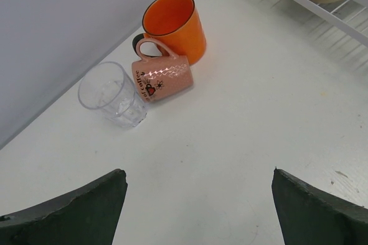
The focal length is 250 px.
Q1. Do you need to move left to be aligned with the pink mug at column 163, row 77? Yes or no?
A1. Yes

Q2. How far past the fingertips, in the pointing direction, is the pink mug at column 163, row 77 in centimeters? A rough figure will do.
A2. 24

